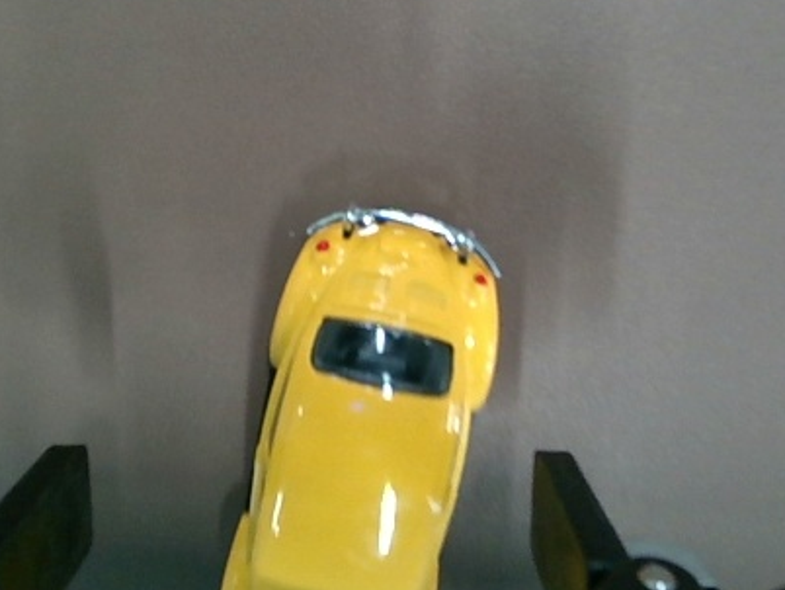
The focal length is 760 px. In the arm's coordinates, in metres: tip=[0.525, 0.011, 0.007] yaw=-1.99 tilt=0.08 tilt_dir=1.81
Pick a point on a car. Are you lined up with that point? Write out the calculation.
Car: pixel (370, 442)
Spot straight below the gripper: (318, 467)
Gap right in the image ≈ 0.012 m
Gap up in the image ≈ 0.019 m
Image right, in the arm's axes = (cos(yaw), sin(yaw)) = (cos(-1.99), sin(-1.99)) = (-0.407, -0.913)
Image up, in the arm's axes = (-sin(yaw), cos(yaw)) = (0.913, -0.407)
Move = gap right * image right + gap up * image up = 0.012 * (-0.407, -0.913) + 0.019 * (0.913, -0.407) = (0.012, -0.019) m
New position = tip + move = (0.525, 0.011) + (0.012, -0.019) = (0.537, -0.008) m
Length of the move = sqrt(0.012^2 + (-0.019)^2) = 0.022 m
Lined up (within 0.02 m)? 0.022 >= 0.02, so no
